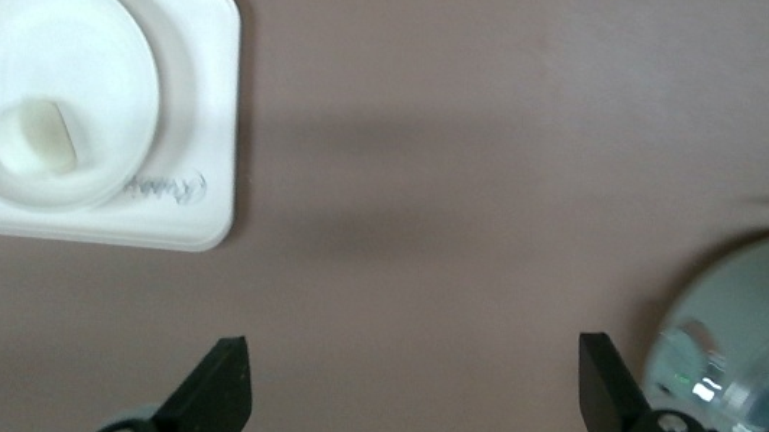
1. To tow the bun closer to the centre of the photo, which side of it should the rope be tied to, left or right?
Right.
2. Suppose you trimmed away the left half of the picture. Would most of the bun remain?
No.
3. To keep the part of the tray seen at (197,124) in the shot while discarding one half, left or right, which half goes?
Right.
